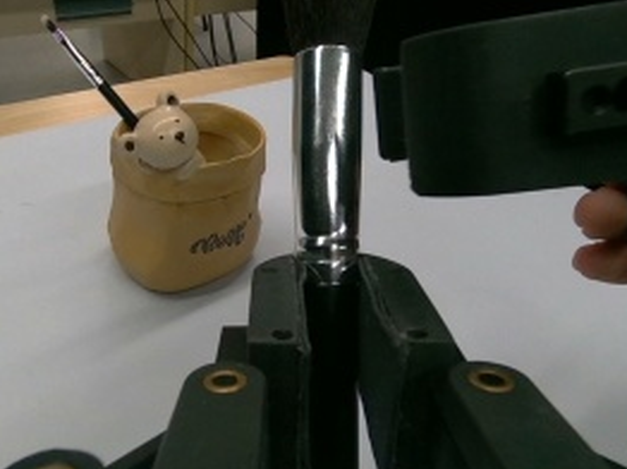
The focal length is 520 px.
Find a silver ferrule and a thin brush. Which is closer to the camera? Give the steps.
Silver ferrule: pixel (329, 70), depth ≈ 8.7 cm
Thin brush: pixel (80, 58), depth ≈ 24.5 cm
Depths: 8.7 < 24.5
Closer to the camera: silver ferrule
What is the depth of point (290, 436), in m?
0.076
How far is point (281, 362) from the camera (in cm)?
7.3
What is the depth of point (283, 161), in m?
0.402
